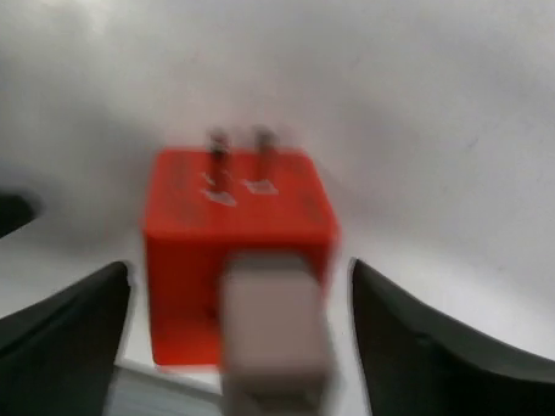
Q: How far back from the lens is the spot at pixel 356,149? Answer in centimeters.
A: 19.4 cm
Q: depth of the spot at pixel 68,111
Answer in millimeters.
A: 172 mm
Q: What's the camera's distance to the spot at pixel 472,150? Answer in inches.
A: 7.9 in
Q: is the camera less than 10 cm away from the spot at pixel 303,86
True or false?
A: false
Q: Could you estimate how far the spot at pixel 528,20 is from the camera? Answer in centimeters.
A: 17.5 cm
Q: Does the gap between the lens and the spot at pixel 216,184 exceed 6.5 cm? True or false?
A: true
